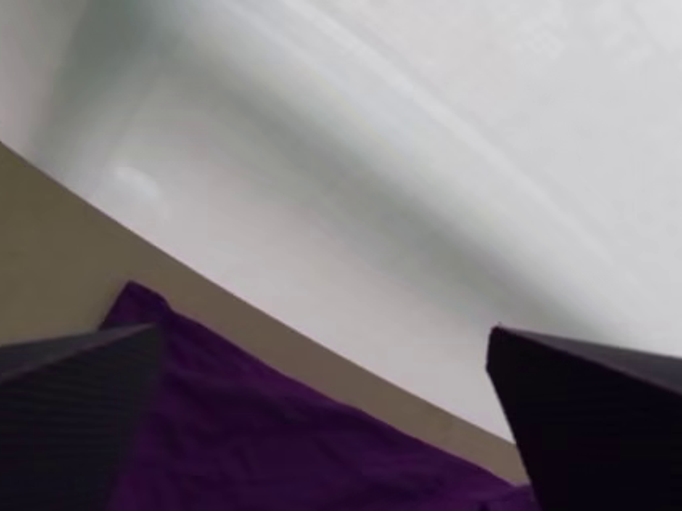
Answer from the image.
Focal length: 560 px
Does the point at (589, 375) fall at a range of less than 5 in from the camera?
yes
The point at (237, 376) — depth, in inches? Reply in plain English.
Measured from the camera, the point at (237, 376) is 16.6 in away.
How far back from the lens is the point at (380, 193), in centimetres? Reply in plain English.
The z-distance from the camera to the point at (380, 193) is 47.3 cm.
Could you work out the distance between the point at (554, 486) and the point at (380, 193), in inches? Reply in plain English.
The point at (554, 486) and the point at (380, 193) sit about 15.7 in from each other.
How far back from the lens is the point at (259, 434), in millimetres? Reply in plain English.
In camera coordinates, the point at (259, 434) has a depth of 414 mm.
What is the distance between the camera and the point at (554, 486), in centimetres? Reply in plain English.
In camera coordinates, the point at (554, 486) has a depth of 8.4 cm.
